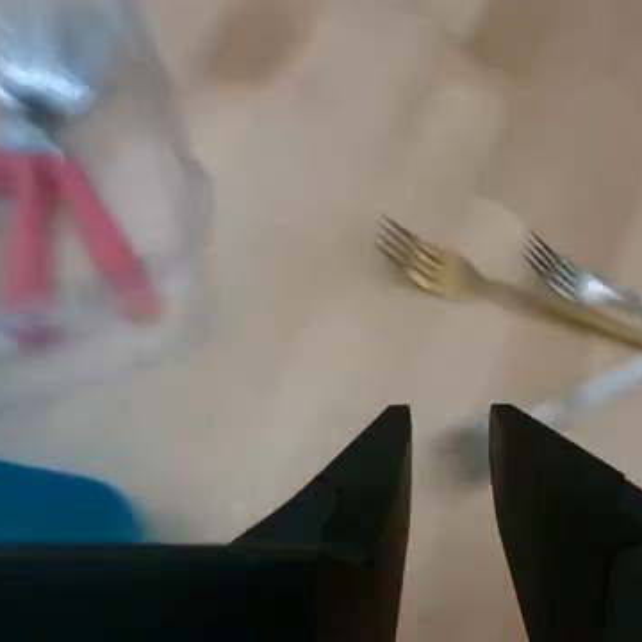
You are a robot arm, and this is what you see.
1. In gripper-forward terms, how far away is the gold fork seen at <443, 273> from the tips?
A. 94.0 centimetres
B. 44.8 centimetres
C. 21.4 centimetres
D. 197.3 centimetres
C
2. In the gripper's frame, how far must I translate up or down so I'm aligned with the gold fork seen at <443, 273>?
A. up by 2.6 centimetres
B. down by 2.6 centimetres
B
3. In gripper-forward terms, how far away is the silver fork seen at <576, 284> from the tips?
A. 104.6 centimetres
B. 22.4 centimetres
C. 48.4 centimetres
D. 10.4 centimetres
B
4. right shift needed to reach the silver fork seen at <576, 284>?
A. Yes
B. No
A
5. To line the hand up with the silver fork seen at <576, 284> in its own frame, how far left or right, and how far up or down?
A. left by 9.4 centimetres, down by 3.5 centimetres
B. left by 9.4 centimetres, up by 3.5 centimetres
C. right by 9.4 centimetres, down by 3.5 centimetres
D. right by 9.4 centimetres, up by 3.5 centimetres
C
